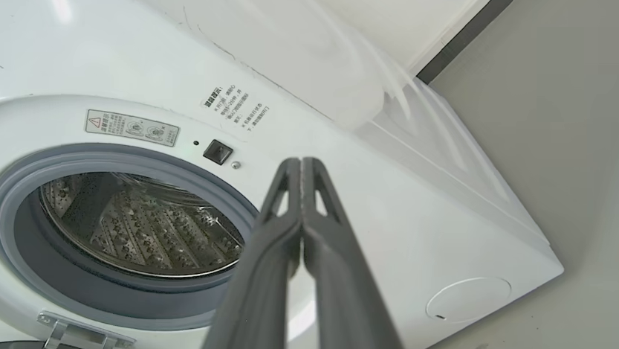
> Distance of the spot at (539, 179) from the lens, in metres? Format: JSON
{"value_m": 0.606}
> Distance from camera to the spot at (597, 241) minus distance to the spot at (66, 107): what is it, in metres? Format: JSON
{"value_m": 0.183}
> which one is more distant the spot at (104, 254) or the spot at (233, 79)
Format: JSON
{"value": "spot at (104, 254)"}
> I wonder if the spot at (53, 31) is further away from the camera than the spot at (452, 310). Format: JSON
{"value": false}
